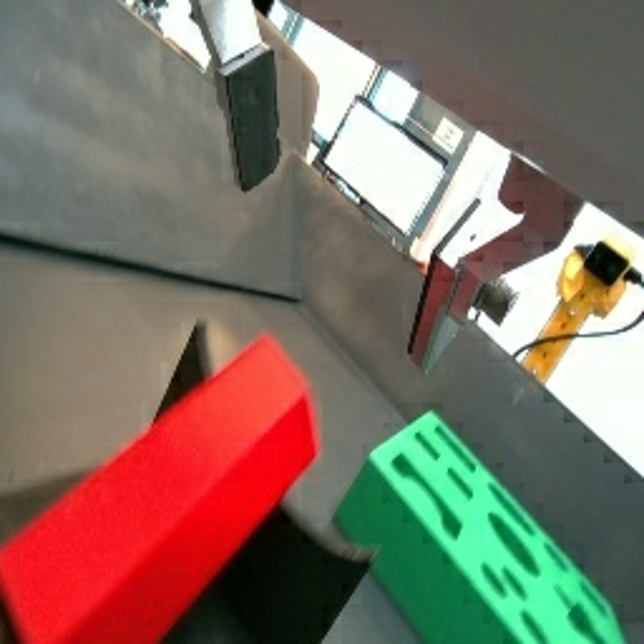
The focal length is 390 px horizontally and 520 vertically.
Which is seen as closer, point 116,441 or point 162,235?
point 116,441

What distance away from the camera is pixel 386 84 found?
3.190 m

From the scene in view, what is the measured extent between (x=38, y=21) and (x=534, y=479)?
638 mm

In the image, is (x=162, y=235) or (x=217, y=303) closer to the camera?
(x=162, y=235)

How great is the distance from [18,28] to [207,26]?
0.894 feet

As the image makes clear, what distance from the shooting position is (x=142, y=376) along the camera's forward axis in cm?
27.4

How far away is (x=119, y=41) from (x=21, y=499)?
352mm

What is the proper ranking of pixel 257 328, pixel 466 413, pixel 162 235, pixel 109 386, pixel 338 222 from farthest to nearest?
1. pixel 338 222
2. pixel 466 413
3. pixel 257 328
4. pixel 162 235
5. pixel 109 386

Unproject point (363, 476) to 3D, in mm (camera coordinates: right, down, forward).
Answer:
(36, 86, 291)

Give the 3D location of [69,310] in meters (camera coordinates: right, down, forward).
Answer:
(-0.172, -0.006, 0.272)

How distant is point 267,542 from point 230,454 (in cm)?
5.9

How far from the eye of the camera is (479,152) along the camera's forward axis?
8.890 ft

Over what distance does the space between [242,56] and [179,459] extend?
0.108 meters

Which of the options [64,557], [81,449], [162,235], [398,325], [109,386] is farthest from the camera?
[398,325]

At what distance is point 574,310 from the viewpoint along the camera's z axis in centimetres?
55.4

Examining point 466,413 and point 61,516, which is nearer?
point 61,516

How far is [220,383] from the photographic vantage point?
0.488ft

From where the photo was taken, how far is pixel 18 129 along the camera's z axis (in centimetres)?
29.0

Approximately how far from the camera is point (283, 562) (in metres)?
0.174

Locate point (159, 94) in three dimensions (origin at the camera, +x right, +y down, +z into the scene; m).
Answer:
(-0.169, -0.186, 0.424)

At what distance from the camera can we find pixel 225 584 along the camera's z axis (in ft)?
0.615

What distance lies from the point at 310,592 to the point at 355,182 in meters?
2.543

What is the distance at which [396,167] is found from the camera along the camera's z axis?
247.7cm
